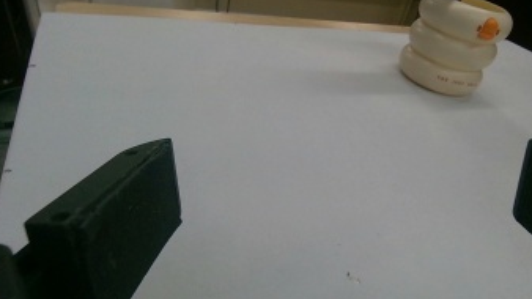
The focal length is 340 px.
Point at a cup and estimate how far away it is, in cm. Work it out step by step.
Position in the image: (458, 27)
Edges: (410, 27), (493, 58)
Size in the image = sqrt((493 - 410)^2 + (58 - 27)^2) = 89 px
True size ≈ 9.8 cm
Distance = focal length * true size / size in the image = 340 * 9.8 / 89 = 37.4 cm
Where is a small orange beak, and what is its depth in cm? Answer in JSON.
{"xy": [490, 29], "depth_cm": 34.6}
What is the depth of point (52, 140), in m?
0.206
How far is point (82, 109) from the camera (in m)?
0.236
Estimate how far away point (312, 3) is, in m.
1.723
